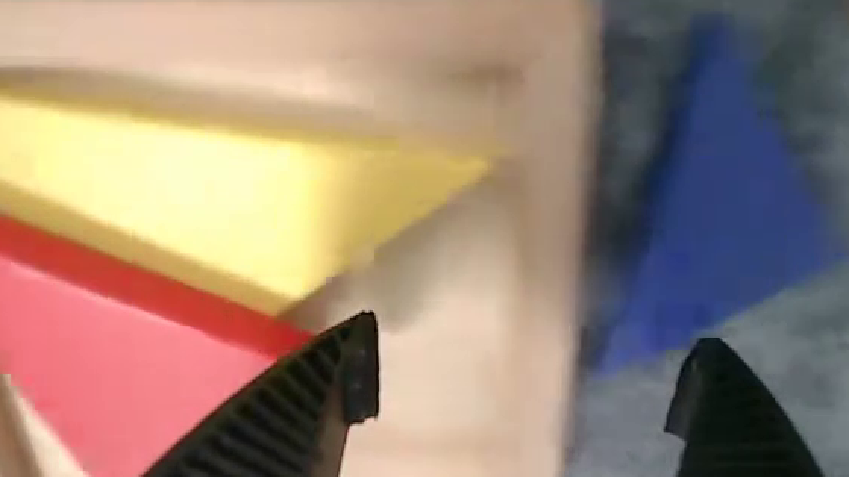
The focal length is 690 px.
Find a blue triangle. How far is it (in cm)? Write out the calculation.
Location: (737, 229)
Opposite edges: (652, 192), (840, 248)
Size in the image = √((840 - 652)² + (248 - 192)²) = 196 px
Real size ≈ 3.3 cm
Depth = focal length × real size / size in the image = 690 × 3.3 / 196 = 11.6 cm
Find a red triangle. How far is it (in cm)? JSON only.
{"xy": [122, 353], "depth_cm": 12.5}
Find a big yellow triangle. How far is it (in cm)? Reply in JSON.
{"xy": [249, 214], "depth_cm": 11.7}
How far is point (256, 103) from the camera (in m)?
0.11
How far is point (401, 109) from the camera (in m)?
0.11
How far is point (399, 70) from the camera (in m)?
0.11
